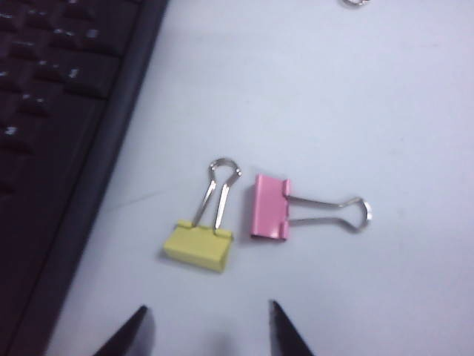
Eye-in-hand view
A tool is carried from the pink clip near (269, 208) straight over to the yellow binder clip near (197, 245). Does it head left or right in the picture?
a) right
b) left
b)

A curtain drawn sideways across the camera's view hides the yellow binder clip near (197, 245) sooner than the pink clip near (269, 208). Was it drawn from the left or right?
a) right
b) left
b)

